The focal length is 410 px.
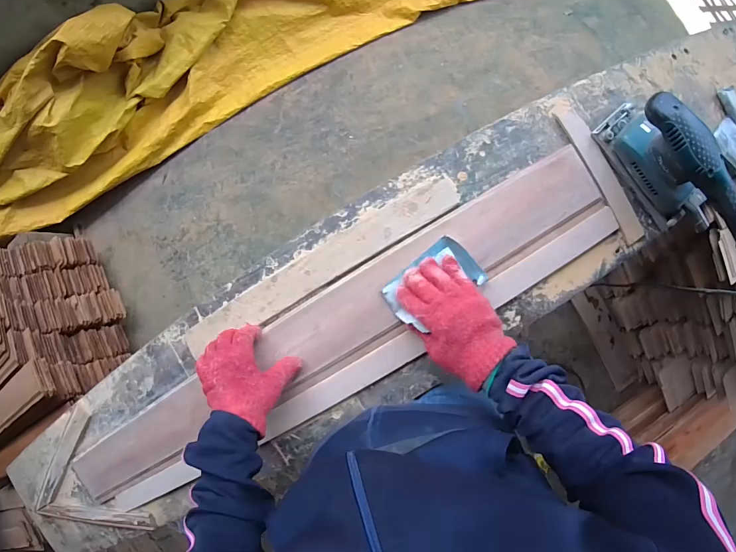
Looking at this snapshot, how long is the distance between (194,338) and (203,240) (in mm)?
829

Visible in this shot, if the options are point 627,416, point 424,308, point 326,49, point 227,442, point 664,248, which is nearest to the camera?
point 227,442

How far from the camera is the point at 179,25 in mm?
1152

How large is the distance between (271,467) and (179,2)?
1.585 m

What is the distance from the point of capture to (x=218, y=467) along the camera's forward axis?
0.382m

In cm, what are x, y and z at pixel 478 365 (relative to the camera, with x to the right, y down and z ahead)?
(12.3, 9.9, 43.8)

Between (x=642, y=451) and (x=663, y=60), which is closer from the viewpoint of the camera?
(x=642, y=451)

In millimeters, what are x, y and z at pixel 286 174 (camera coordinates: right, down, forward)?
(-260, -326, 1271)

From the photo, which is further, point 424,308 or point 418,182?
point 418,182

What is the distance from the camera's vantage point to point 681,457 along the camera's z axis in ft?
2.733

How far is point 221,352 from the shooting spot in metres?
0.472

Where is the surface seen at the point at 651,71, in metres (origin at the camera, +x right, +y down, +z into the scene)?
(0.468, -0.358, 0.503)

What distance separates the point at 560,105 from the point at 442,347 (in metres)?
0.391

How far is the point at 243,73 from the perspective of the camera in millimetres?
1281

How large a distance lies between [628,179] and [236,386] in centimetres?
60.0

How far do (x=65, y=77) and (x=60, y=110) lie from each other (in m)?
0.114

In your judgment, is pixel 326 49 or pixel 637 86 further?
pixel 326 49

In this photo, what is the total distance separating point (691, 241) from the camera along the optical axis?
63.7 centimetres

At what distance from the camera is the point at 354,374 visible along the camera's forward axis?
0.524 meters

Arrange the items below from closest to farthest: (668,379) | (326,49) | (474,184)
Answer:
(474,184) < (668,379) < (326,49)

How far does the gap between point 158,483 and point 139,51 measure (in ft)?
4.348

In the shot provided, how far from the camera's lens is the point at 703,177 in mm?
366

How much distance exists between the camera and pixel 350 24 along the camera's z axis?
1.253 m
